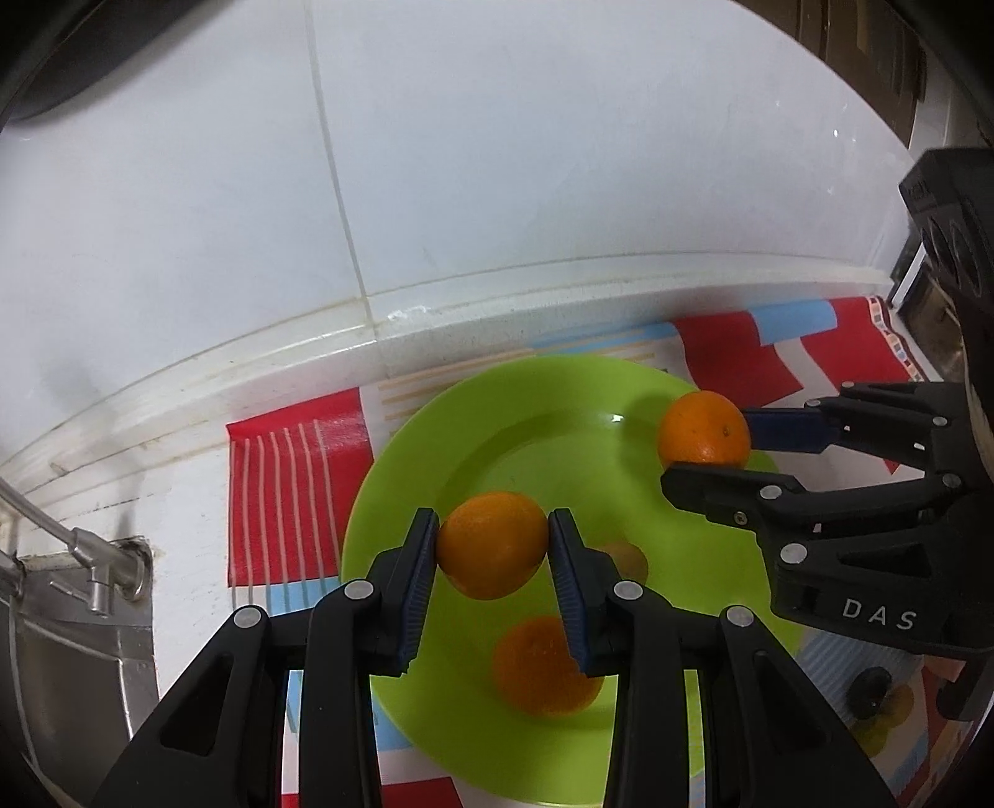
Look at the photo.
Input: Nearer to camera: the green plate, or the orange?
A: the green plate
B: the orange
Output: B
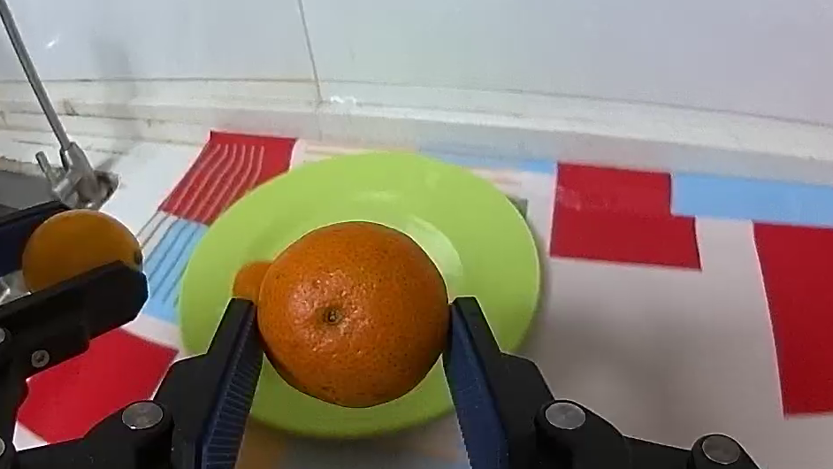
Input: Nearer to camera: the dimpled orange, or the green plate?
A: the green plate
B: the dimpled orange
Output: B
